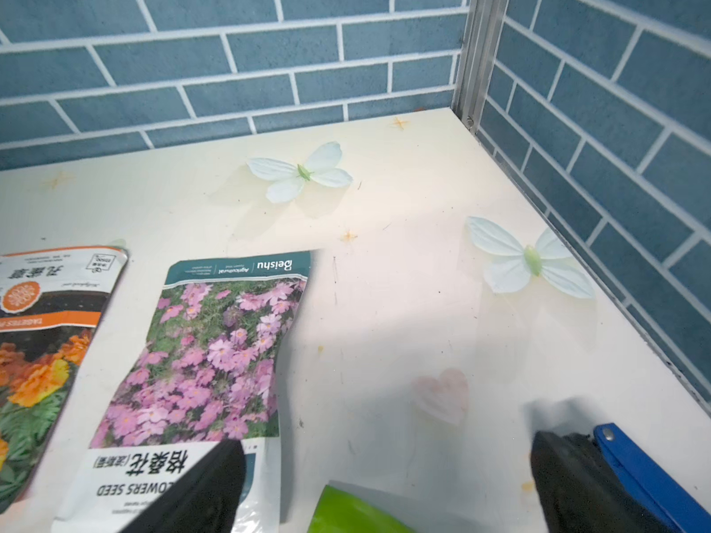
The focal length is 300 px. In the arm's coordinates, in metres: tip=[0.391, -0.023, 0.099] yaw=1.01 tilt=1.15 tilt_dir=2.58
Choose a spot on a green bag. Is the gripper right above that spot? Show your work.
Green bag: pixel (355, 512)
Going straight down, the gripper lands at: (380, 485)
Gap right in the image ≈ -0.013 m
Gap up in the image ≈ -0.012 m
Image right, in the arm's axes = (cos(yaw), sin(yaw)) = (cos(1.01), sin(1.01)) = (0.532, 0.847)
Image up, in the arm's axes = (-sin(yaw), cos(yaw)) = (-0.847, 0.532)
Move = gap right × image right + gap up × image up = -0.013 × (0.532, 0.847) + (-0.012) × (-0.847, 0.532) = (0.003, -0.017) m
Goal = tip + move = (0.391, -0.023) + (0.003, -0.017) = (0.394, -0.040) m
Distance to move = √(0.003² + (-0.017)²) = 0.017 m
Lined up (within 0.02 m)? 0.017 < 0.02, so yes
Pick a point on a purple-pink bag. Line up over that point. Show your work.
Purple-pink bag: pixel (207, 359)
Going straight down, the gripper lands at: (380, 485)
Gap right in the image ≈ -0.112 m
Gap up in the image ≈ 0.060 m
Image right, in the arm's axes = (cos(yaw), sin(yaw)) = (cos(1.01), sin(1.01)) = (0.532, 0.847)
Image up, in the arm's axes = (-sin(yaw), cos(yaw)) = (-0.847, 0.532)
Move = gap right × image right + gap up × image up = -0.112 × (0.532, 0.847) + 0.060 × (-0.847, 0.532) = (-0.110, -0.063) m
Goal = tip + move = (0.391, -0.023) + (-0.110, -0.063) = (0.281, -0.086) m
Distance to move = √((-0.110)² + (-0.063)²) = 0.127 m
Lined up to begin with (within 0.02 m)? 0.127 ≥ 0.02, so no
